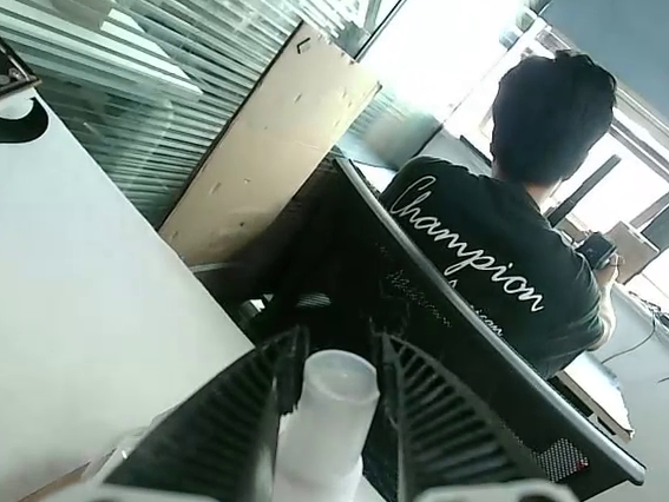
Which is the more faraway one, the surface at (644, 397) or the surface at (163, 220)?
The surface at (644, 397)
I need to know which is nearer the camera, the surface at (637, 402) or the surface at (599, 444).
The surface at (599, 444)
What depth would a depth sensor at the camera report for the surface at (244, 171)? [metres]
1.37 m
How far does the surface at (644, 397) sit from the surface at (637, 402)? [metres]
0.03 m
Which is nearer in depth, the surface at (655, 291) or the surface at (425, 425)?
The surface at (425, 425)
